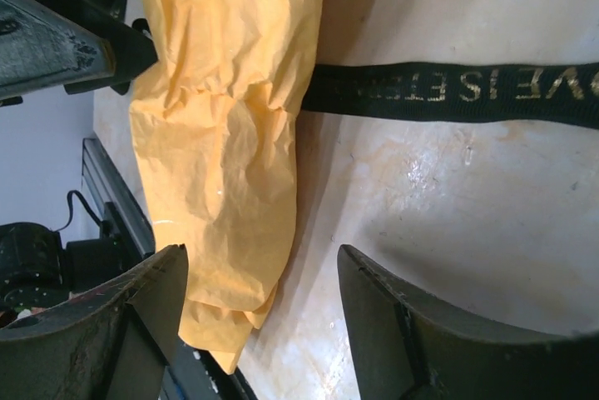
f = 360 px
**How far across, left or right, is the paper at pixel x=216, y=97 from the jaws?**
18 millimetres to the left

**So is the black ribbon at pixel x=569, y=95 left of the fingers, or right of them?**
Right

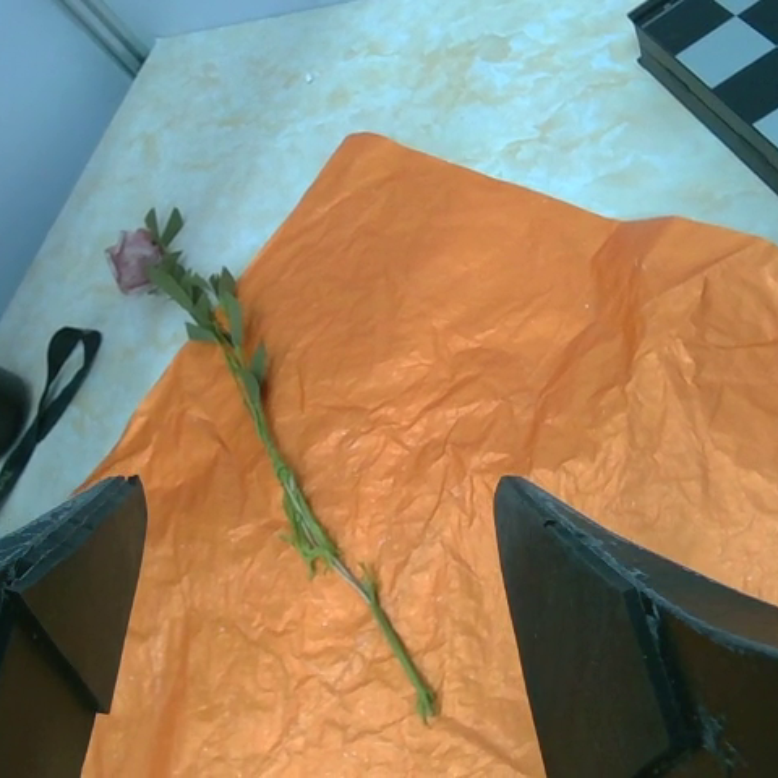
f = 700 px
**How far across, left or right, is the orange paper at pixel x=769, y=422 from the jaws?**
199 millimetres to the right

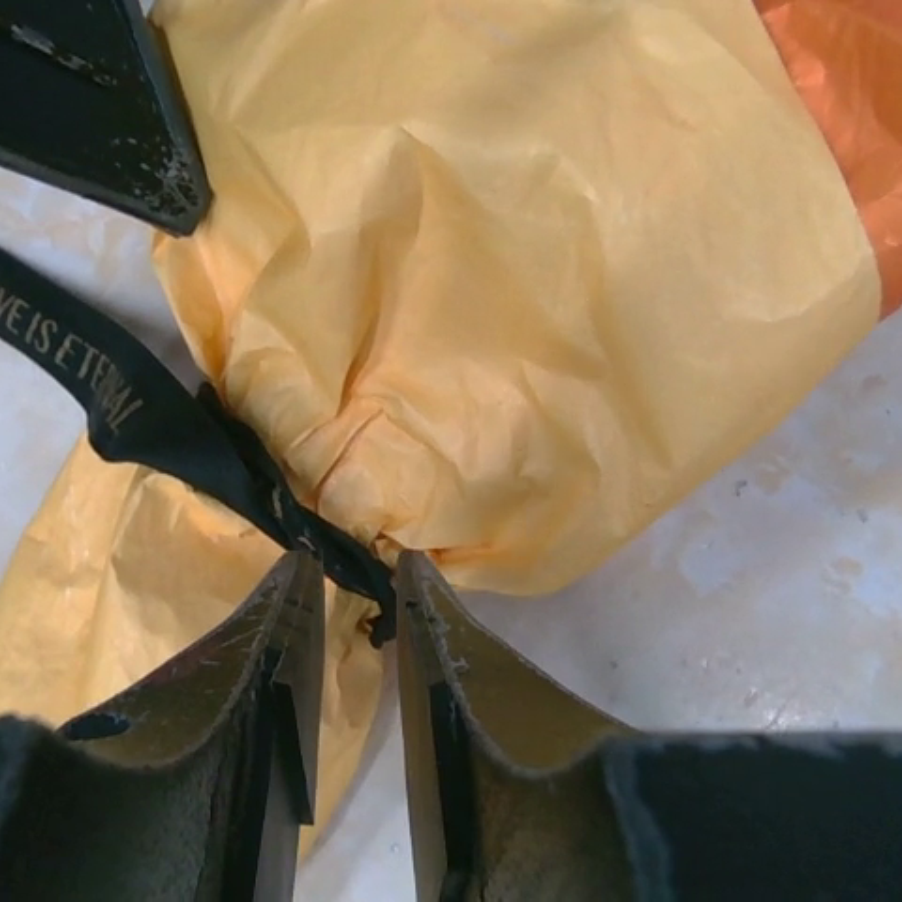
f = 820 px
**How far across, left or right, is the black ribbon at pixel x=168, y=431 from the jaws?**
42 millimetres to the left

